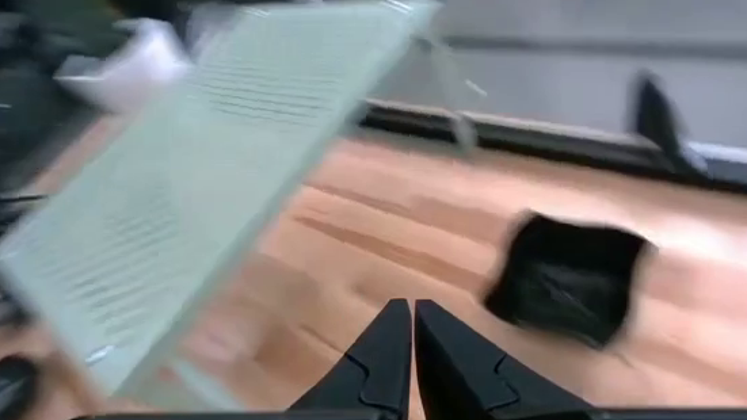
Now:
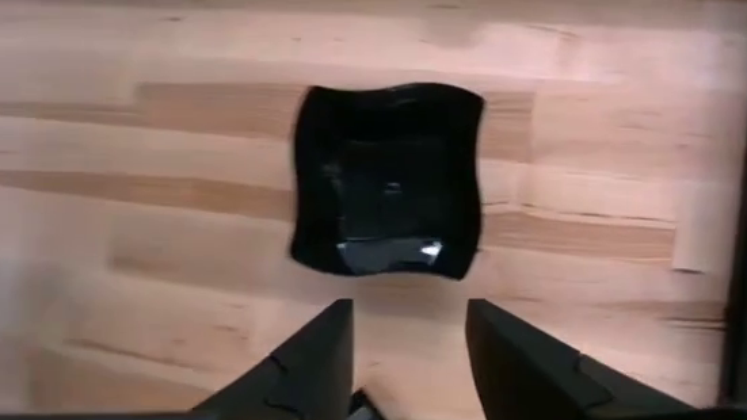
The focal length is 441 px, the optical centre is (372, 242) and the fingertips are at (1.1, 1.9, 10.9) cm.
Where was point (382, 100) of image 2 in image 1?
[576, 237]
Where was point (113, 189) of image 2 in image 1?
[376, 247]
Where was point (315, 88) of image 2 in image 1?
[536, 216]
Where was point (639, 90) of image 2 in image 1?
out of view
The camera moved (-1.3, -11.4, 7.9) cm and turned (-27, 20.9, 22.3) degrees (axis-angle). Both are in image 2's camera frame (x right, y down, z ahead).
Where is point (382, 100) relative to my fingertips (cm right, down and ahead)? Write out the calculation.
Match in image 1: (576, 237)
Lens distortion: small
With the camera's turn undone = (576, 237) rotated by (27, -20.9, -22.3) degrees = (360, -29)
Disparity in y = -29 − 100 = -129 px
Pixels from centre = -29 − 242 = -271 px
Depth = (focal length × move down − pixels from centre × move ahead) / disparity = (441 × (-11.4) − (-271) × 7.9) / (-129) = (-5027.4 − (-2140.9)) / (-129) = -2886.5 / (-129) = 22.4 cm
Right of the camera = (x − centre x) × depth / focal length = (382 − 372) × 22.4 / 441 = 0.5 cm
Down from the camera = (y − centre y) × depth / focal length = (100 − 242) × 22.4 / 441 = -7.2 cm
From the fingertips = (right, down, depth) − fingertips = (0.5, -7.2, 22.4) − (1.1, 1.9, 10.9) = (-0.6, -9.1, 11.5) cm
Between the fingers? no
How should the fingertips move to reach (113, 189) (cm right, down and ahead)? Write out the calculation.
Match in image 1: (376, 247)
Lens distortion: small
With the camera's turn undone = (376, 247) rotated by (27, -20.9, -22.3) degrees = (155, 53)
Disparity in y = 53 − 189 = -136 px
Pixels from centre = 53 − 242 = -189 px
Depth = (focal length × move down − pixels from centre × move ahead) / disparity = (441 × (-11.4) − (-189) × 7.9) / (-136) = (-5027.4 − (-1493.1)) / (-136) = -3534.3 / (-136) = 26.0 cm
Right of the camera ≈ -15.5 cm
Down from the camera ≈ -3.2 cm
From the fingertips = (right, down, depth) − fingertips = (-15.5, -3.2, 26.0) − (1.1, 1.9, 10.9) = (-16.6, -5.1, 15.1) cm
Between the fingers? no
